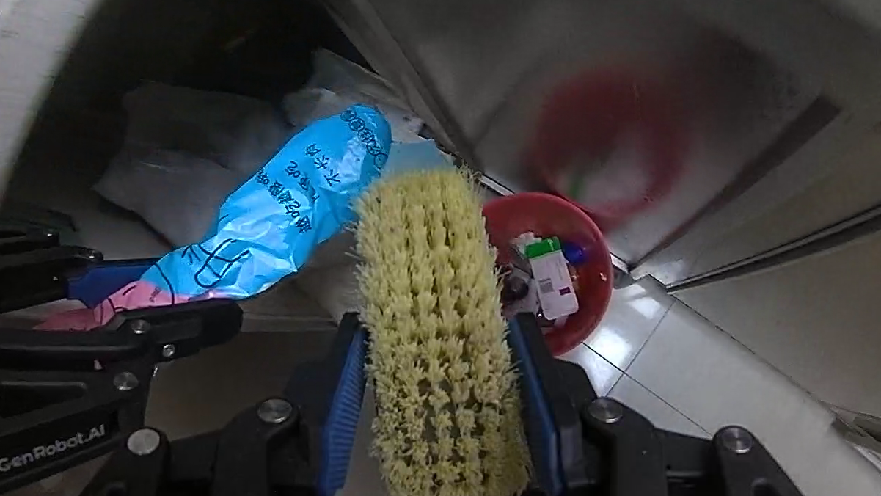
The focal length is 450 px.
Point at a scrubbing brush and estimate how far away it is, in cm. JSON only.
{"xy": [446, 430], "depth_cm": 9.2}
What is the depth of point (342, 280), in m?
0.668
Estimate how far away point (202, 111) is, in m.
0.447
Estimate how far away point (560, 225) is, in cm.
58.2
